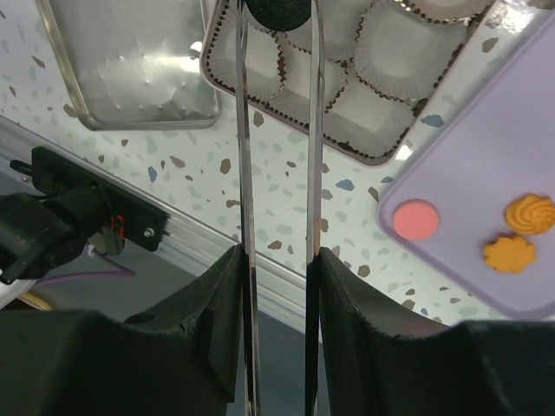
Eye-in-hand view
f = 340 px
If the image were rotated by four quarter turns, would the pink cookie sit on the left or right?
Answer:
right
Where, right or left, would the pink cookie be in a left-right mirrored copy of the picture?
Answer:
left
If you faced the camera, which of your ears, left or right, would be farther from the tray at (492,158)?
Answer:
right
If this photo were mirrored side-to-side, on which side of centre would the tray at (492,158) be: left or right?
Answer:
left
